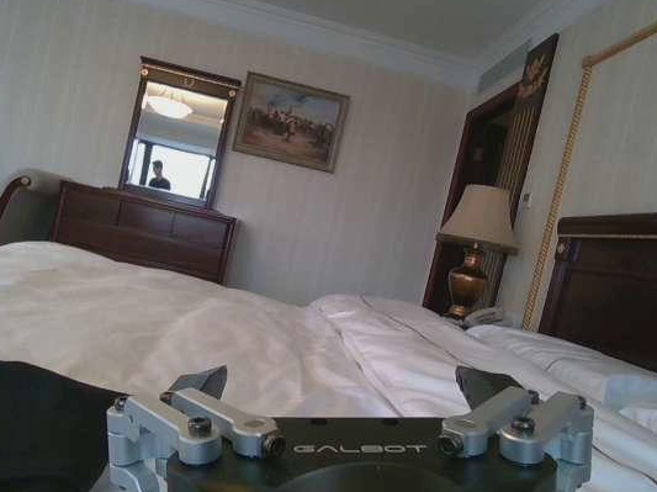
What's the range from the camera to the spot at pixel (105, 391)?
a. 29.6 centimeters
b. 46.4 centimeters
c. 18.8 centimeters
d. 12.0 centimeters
b.

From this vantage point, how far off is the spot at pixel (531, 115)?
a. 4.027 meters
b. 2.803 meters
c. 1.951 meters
b.

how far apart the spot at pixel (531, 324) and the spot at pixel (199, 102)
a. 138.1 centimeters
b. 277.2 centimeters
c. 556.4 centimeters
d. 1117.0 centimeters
b.

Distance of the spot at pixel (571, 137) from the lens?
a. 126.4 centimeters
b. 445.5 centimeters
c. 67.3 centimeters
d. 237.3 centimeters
d.

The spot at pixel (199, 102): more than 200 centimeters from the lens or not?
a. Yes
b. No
a.

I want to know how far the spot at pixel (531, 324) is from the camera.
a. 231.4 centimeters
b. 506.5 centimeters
a.

